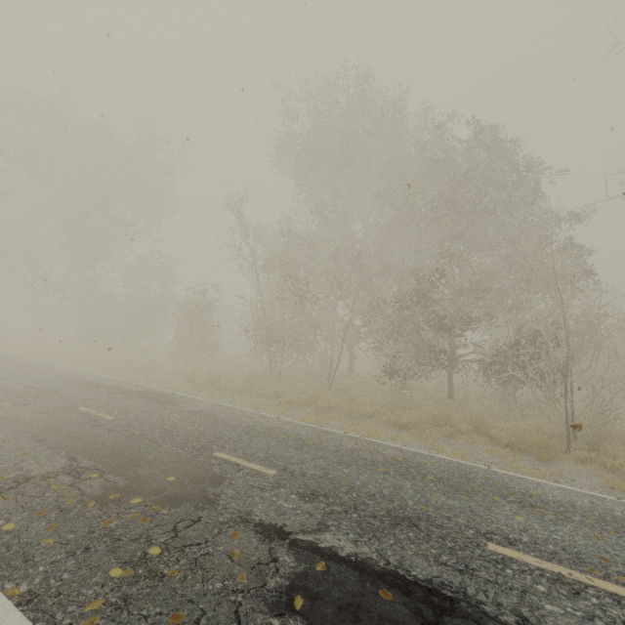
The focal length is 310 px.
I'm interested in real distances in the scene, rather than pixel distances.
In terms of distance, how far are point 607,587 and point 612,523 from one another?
7.17 ft

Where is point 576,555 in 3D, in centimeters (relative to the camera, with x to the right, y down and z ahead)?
(361, 332, 427)

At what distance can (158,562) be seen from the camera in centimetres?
355

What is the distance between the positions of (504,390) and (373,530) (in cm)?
1422

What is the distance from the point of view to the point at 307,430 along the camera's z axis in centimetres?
888

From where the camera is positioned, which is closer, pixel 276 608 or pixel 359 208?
pixel 276 608

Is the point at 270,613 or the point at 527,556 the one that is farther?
the point at 527,556

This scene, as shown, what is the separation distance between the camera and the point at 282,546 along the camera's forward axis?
3.95 m

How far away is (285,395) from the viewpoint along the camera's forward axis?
12.9 meters

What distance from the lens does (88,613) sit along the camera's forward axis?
9.59 feet

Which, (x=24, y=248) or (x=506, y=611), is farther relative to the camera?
(x=24, y=248)

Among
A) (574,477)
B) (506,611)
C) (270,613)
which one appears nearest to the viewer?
(270,613)

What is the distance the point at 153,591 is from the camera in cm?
319

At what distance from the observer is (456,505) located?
532 cm

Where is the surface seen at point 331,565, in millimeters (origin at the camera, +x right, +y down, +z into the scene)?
(225, 2992, 3689)

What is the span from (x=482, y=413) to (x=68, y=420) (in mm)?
14126

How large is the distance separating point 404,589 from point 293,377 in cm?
1529

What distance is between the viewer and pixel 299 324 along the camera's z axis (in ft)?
59.2

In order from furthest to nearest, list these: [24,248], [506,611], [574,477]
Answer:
[24,248], [574,477], [506,611]

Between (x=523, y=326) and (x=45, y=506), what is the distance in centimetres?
1727

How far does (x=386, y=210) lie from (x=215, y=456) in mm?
16961

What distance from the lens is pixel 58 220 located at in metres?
23.0

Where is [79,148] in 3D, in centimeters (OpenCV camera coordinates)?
(-1622, -1139, 2177)
